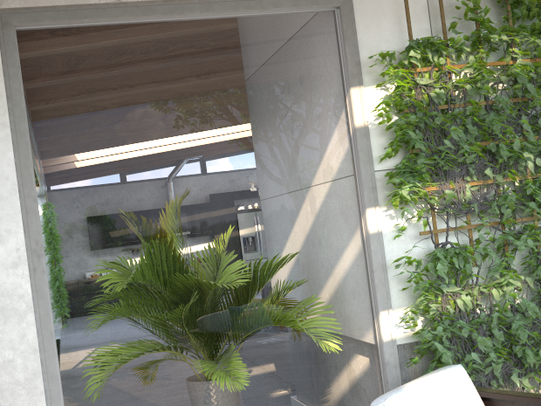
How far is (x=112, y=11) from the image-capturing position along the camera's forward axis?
3.84 meters

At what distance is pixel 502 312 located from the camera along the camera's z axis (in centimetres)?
415

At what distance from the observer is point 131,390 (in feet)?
12.4

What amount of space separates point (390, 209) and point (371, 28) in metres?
0.98

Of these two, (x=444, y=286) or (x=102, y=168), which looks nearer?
(x=102, y=168)

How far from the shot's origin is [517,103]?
13.9ft

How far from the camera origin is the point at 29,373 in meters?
3.61

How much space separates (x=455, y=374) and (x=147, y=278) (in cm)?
155

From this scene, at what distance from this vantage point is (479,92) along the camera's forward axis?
4.17 m

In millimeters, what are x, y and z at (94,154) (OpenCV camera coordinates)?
(-869, -241, 3813)

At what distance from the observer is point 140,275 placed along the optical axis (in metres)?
3.83

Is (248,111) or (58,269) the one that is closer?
(58,269)

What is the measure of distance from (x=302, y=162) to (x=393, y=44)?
831 mm

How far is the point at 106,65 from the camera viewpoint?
3.86 metres

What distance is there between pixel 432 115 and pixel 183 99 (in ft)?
4.19

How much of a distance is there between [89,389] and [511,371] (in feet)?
7.28

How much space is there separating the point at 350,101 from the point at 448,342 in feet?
4.49

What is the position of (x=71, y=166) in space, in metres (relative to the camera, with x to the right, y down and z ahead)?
(-0.97, -0.18, 3.78)

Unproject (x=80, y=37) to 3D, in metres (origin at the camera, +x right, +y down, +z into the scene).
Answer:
(-0.94, -0.82, 3.83)

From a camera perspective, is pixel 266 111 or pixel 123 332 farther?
pixel 266 111

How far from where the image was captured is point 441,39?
4.11m
